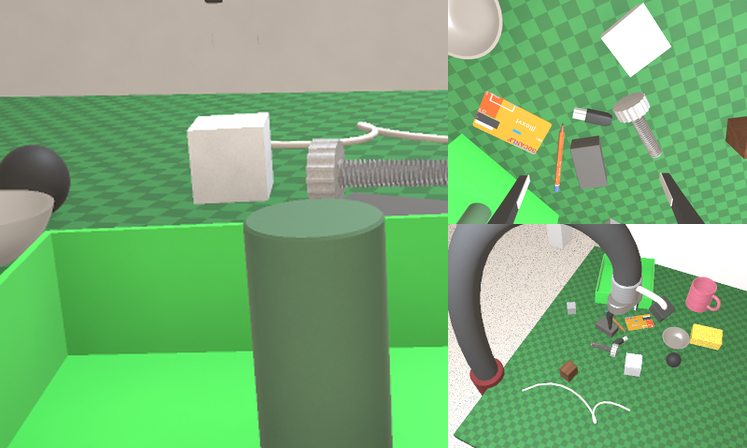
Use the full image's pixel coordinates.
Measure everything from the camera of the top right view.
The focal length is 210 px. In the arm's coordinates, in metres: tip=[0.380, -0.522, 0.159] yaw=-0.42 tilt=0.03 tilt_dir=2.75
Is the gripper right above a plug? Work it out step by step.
Plug: at (592, 116)
Spot straight below the gripper: (596, 115)
Error right in the picture ~ -0.004 m
Error up in the picture ~ -0.002 m
Picture right, in the arm's axes = (cos(yaw), sin(yaw)) = (cos(-0.42), sin(-0.42)) = (0.913, -0.408)
Picture up, in the arm's axes = (-sin(yaw), cos(yaw)) = (0.408, 0.913)
Move = error right * picture right + error up * picture up = -0.004 * (0.913, -0.408) + (-0.002) * (0.408, 0.913) = (-0.004, 0.000) m
New position = tip + move = (0.380, -0.522) + (-0.004, 0.000) = (0.376, -0.522) m
Length of the move = sqrt((-0.004)**2 + 0.000**2) = 0.004 m
Lined up (within 0.02 m)? 0.004 < 0.02, so yes
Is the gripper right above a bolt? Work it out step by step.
Bolt: at (634, 111)
Spot straight below the gripper: (596, 115)
Error right in the picture ~ 0.040 m
Error up in the picture ~ 0.016 m
Picture right, in the arm's axes = (cos(yaw), sin(yaw)) = (cos(-0.42), sin(-0.42)) = (0.913, -0.408)
Picture up, in the arm's axes = (-sin(yaw), cos(yaw)) = (0.408, 0.913)
Move = error right * picture right + error up * picture up = 0.040 * (0.913, -0.408) + 0.016 * (0.408, 0.913) = (0.043, -0.002) m
New position = tip + move = (0.380, -0.522) + (0.043, -0.002) = (0.423, -0.524) m
Length of the move = sqrt(0.043**2 + (-0.002)**2) = 0.043 m
Lined up (within 0.02 m)? 0.043 >= 0.02, so no
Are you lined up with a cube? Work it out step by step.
Cube: at (635, 39)
Spot straight below the gripper: (596, 115)
Error right in the picture ~ 0.035 m
Error up in the picture ~ 0.086 m
Picture right, in the arm's axes = (cos(yaw), sin(yaw)) = (cos(-0.42), sin(-0.42)) = (0.913, -0.408)
Picture up, in the arm's axes = (-sin(yaw), cos(yaw)) = (0.408, 0.913)
Move = error right * picture right + error up * picture up = 0.035 * (0.913, -0.408) + 0.086 * (0.408, 0.913) = (0.067, 0.064) m
New position = tip + move = (0.380, -0.522) + (0.067, 0.064) = (0.447, -0.458) m
Length of the move = sqrt(0.067**2 + 0.064**2) = 0.093 m
Lined up (within 0.02 m)? 0.093 >= 0.02, so no
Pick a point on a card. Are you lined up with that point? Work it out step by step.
Card: at (511, 123)
Spot straight below the gripper: (596, 115)
Error right in the picture ~ -0.106 m
Error up in the picture ~ -0.017 m
Picture right, in the arm's axes = (cos(yaw), sin(yaw)) = (cos(-0.42), sin(-0.42)) = (0.913, -0.408)
Picture up, in the arm's axes = (-sin(yaw), cos(yaw)) = (0.408, 0.913)
Move = error right * picture right + error up * picture up = -0.106 * (0.913, -0.408) + (-0.017) * (0.408, 0.913) = (-0.104, 0.028) m
New position = tip + move = (0.380, -0.522) + (-0.104, 0.028) = (0.276, -0.494) m
Length of the move = sqrt((-0.104)**2 + 0.028**2) = 0.108 m
Lined up (within 0.02 m)? 0.108 >= 0.02, so no
